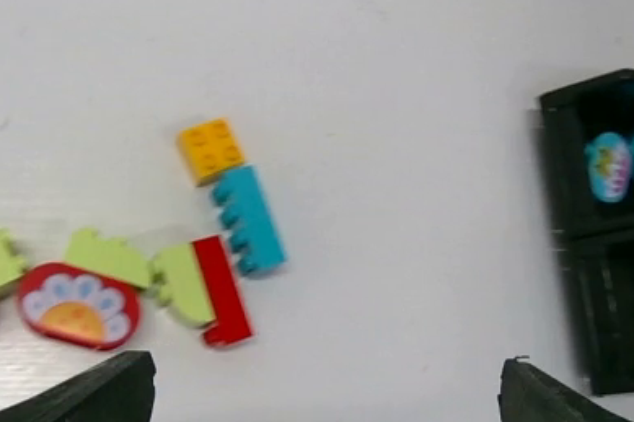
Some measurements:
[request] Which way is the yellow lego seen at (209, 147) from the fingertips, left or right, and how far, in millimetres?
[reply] left: 82
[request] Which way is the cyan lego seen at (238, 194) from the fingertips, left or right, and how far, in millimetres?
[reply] left: 62
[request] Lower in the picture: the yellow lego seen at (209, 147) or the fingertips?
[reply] The fingertips.
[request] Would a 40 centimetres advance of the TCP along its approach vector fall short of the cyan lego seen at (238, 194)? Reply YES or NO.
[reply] NO.
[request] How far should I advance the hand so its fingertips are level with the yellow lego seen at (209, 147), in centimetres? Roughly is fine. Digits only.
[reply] 24
